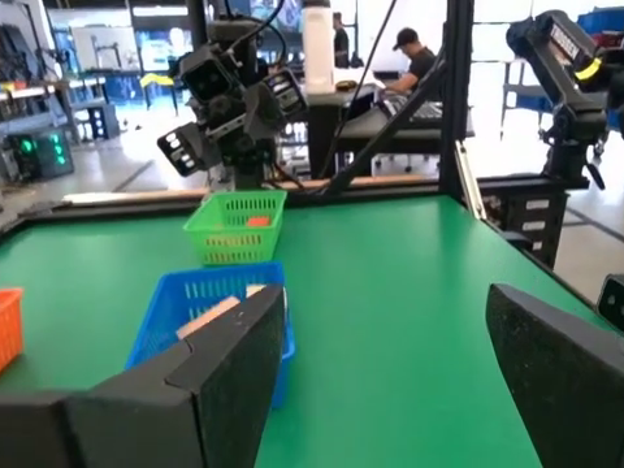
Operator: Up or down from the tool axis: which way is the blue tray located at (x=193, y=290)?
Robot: down
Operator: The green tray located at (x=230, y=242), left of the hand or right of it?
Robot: left
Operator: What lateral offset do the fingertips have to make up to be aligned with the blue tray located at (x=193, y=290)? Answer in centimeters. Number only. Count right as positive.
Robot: -16.0
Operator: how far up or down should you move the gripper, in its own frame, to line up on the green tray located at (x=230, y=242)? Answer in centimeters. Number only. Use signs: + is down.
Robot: 12.6
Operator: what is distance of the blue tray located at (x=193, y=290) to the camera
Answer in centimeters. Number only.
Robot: 40.5
